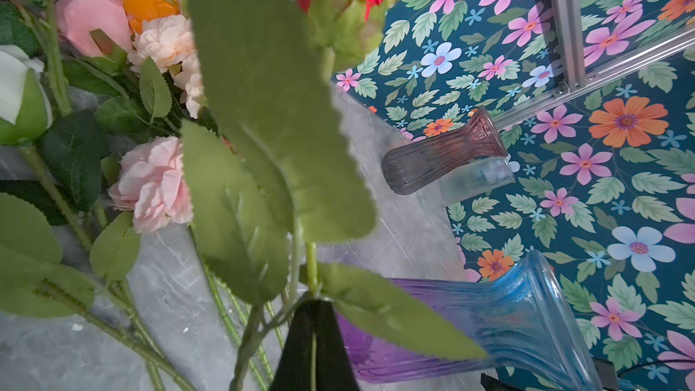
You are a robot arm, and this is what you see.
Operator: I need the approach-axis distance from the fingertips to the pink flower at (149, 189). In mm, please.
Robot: 97 mm
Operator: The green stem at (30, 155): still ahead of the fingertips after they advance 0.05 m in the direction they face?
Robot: Yep
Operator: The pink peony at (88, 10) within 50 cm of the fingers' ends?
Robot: Yep
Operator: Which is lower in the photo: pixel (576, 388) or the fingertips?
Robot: Pixel (576, 388)
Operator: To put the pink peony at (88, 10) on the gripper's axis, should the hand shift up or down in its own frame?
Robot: Up
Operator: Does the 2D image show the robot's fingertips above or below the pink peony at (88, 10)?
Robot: Below
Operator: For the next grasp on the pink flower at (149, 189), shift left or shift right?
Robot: Left
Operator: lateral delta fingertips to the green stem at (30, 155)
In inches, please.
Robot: Left 7.5 in
